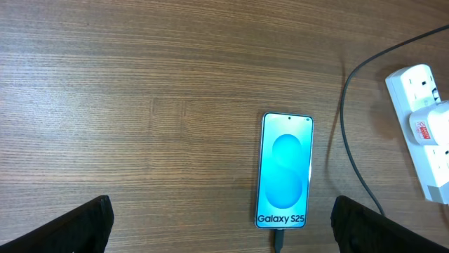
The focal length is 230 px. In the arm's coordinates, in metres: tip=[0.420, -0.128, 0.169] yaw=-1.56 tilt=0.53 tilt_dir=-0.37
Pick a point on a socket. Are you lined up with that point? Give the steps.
Socket: at (410, 83)
Where the gripper would land: (191, 160)
Gap right in the image ≈ 0.300 m
Gap up in the image ≈ 0.105 m
Image right, in the arm's axes = (cos(yaw), sin(yaw)) = (cos(-1.56), sin(-1.56)) = (0.011, -1.000)
Image up, in the arm's axes = (-sin(yaw), cos(yaw)) = (1.000, 0.011)
Move = gap right × image right + gap up × image up = 0.300 × (0.011, -1.000) + 0.105 × (1.000, 0.011) = (0.108, -0.299) m
Target = tip + move = (0.420, -0.128) + (0.108, -0.299) = (0.528, -0.427) m
Length of the move = √(0.108² + (-0.299)²) = 0.318 m
Lined up (within 0.02 m)? 0.318 ≥ 0.02, so no
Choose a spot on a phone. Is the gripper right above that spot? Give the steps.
Phone: at (287, 128)
Where the gripper would land: (191, 160)
Gap right in the image ≈ 0.121 m
Gap up in the image ≈ 0.039 m
Image right, in the arm's axes = (cos(yaw), sin(yaw)) = (cos(-1.56), sin(-1.56)) = (0.011, -1.000)
Image up, in the arm's axes = (-sin(yaw), cos(yaw)) = (1.000, 0.011)
Move = gap right × image right + gap up × image up = 0.121 × (0.011, -1.000) + 0.039 × (1.000, 0.011) = (0.040, -0.121) m
Target = tip + move = (0.420, -0.128) + (0.040, -0.121) = (0.460, -0.249) m
Length of the move = √(0.040² + (-0.121)²) = 0.127 m
Lined up (within 0.02 m)? 0.127 ≥ 0.02, so no
